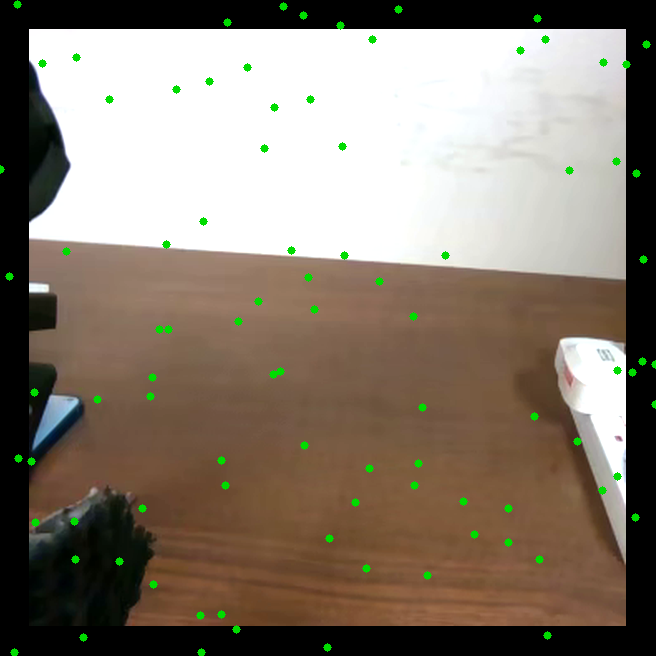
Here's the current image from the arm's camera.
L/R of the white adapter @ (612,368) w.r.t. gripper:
right
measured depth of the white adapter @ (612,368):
35.4 centimeters
